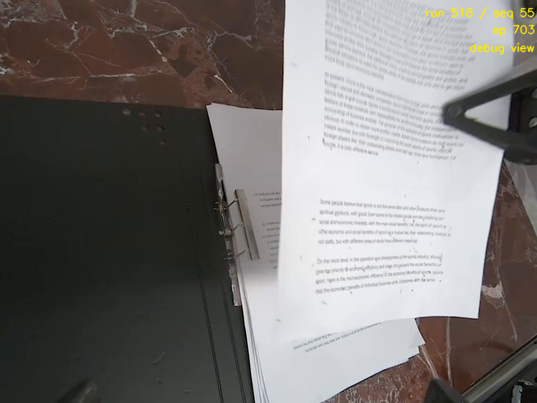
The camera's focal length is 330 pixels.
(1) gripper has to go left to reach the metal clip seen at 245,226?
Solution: yes
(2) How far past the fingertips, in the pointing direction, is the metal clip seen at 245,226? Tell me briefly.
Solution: The metal clip seen at 245,226: 0.217 m.
